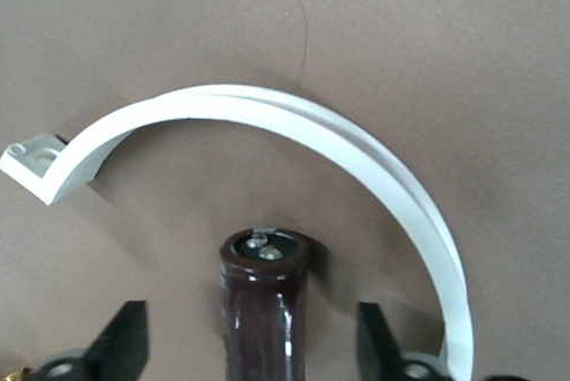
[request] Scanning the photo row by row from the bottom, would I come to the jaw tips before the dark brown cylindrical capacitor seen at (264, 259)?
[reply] Yes.
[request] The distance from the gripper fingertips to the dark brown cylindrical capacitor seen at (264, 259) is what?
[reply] About 3.6 centimetres from the dark brown cylindrical capacitor seen at (264, 259).
